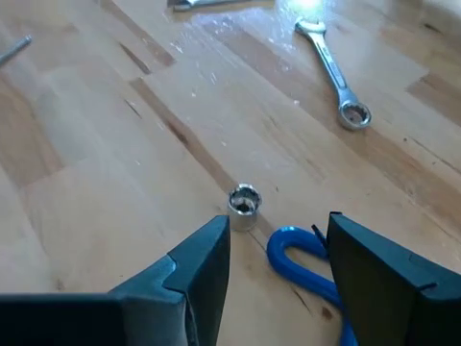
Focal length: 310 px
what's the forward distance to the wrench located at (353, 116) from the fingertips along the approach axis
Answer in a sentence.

The fingertips would draw even with the wrench located at (353, 116) after a forward move of 0.125 m.

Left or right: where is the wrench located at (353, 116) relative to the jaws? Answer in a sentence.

To center on the wrench located at (353, 116), the arm must translate right.

